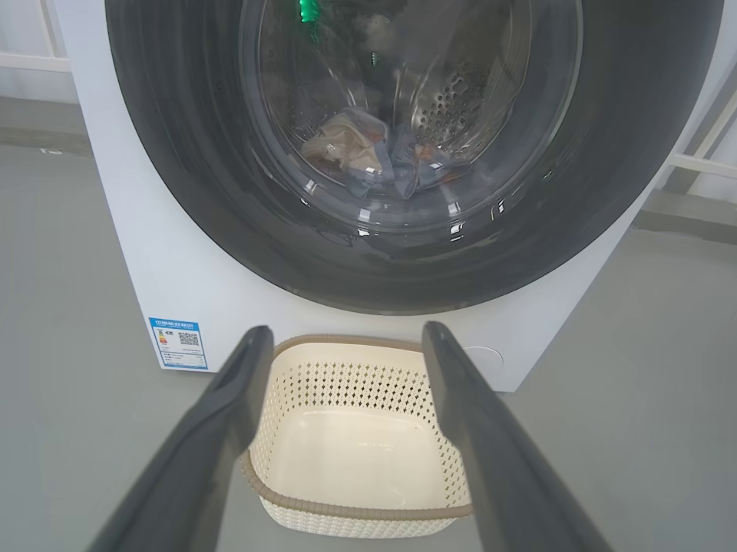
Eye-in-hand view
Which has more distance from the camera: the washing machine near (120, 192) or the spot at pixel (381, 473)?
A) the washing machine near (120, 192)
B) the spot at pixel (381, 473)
B
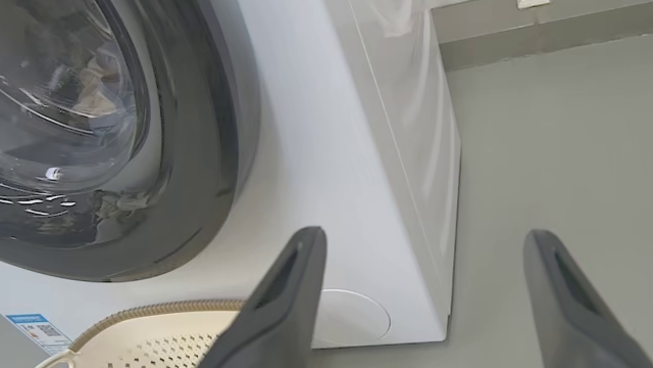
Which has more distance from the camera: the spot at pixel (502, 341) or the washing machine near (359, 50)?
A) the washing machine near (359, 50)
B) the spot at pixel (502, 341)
B
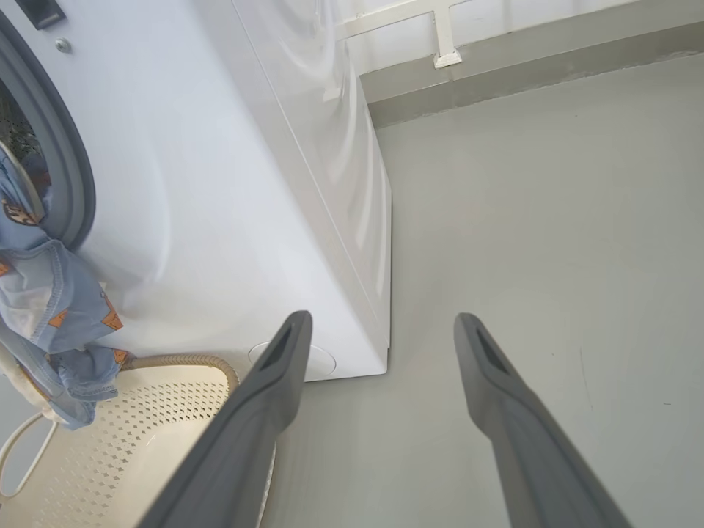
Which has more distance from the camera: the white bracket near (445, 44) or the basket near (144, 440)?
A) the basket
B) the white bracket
B
